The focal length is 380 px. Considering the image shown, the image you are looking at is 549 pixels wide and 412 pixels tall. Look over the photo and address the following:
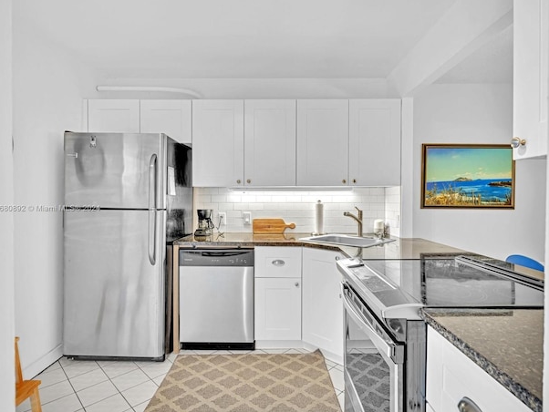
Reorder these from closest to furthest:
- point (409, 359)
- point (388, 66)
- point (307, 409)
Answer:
point (409, 359), point (307, 409), point (388, 66)

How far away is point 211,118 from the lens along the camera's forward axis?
3.53 m

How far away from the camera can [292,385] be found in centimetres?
257

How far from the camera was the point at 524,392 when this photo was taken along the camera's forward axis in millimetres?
665

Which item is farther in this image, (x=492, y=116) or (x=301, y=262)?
(x=492, y=116)

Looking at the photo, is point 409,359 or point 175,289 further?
point 175,289

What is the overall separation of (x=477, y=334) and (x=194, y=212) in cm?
315

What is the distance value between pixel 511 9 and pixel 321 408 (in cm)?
241

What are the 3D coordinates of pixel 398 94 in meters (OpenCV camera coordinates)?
(1.15, -1.04, 3.52)

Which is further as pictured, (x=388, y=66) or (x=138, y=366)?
(x=388, y=66)

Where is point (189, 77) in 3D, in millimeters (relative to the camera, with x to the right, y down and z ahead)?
(-852, -1279, 3791)

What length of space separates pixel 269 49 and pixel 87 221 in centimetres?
199

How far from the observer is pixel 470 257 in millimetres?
2165

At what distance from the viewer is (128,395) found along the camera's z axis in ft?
8.06

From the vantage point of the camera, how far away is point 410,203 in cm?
350

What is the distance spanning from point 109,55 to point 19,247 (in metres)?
1.74

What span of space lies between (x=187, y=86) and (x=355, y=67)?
1.65 m

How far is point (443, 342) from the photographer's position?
1017mm

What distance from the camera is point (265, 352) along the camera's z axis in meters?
3.16

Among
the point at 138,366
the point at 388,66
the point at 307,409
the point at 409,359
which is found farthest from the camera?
the point at 388,66

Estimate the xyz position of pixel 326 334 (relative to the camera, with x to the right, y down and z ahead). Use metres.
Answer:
(0.42, 1.02, 2.99)

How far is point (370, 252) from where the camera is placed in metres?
2.55

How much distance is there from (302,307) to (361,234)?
893 mm
